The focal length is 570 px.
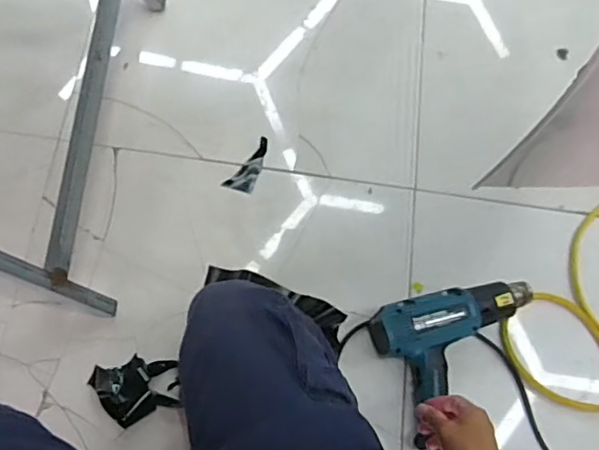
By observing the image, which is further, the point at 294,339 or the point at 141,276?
the point at 141,276

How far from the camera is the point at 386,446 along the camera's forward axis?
0.804 m

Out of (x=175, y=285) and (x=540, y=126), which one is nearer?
(x=540, y=126)

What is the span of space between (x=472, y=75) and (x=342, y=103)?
0.772 feet

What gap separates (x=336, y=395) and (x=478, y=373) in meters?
0.391

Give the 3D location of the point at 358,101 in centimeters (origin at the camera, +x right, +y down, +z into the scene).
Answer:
(9.7, -21.1, 103.2)

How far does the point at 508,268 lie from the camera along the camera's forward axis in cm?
95.1

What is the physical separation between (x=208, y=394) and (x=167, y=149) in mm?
493

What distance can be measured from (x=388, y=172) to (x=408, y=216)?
3.32 inches

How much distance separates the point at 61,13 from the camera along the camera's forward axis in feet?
3.469

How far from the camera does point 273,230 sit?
924 mm

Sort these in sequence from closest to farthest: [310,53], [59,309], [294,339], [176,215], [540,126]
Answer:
[540,126] → [294,339] → [59,309] → [176,215] → [310,53]

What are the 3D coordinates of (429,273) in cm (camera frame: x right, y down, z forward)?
(20.2, 7.8, 92.5)

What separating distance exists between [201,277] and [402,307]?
301mm

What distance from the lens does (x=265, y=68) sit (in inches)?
40.90

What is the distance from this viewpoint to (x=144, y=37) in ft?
3.440

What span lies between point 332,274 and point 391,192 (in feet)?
0.587

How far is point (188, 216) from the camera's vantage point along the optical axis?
913 mm

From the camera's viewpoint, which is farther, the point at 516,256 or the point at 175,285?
the point at 516,256

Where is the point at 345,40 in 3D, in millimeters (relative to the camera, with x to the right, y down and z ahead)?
(76, -321, 1060)

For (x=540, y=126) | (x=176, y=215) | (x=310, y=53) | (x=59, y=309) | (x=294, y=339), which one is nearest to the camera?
(x=540, y=126)

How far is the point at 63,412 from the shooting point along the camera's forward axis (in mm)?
758

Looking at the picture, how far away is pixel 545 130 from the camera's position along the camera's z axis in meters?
0.333
